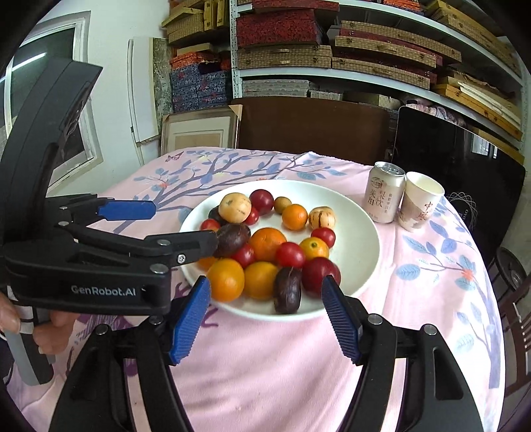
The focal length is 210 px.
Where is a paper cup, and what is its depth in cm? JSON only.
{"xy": [423, 192], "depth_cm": 23.0}
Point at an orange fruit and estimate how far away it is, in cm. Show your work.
Location: (261, 273)
Endpoints: (254, 298), (263, 261)
Apparent span = √((263 - 254)² + (298 - 261)²) = 38 px
Physical span ≈ 3.7 cm
Depth = focal length · physical span / apparent span = 210 · 3.7 / 38 = 20.4 cm
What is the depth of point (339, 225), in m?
0.285
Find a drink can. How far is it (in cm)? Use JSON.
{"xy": [386, 185], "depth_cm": 26.4}
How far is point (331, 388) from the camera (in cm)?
12.8
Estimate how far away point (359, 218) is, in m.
0.270
